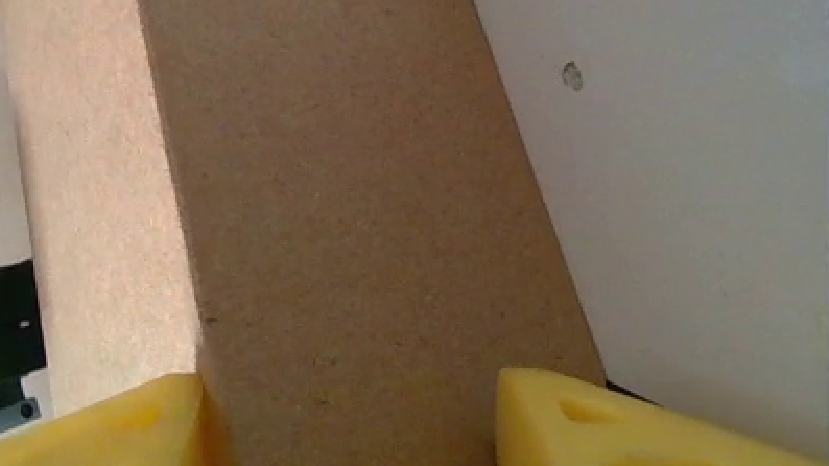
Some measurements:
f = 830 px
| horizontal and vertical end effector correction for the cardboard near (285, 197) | left: 1 cm, up: 2 cm |
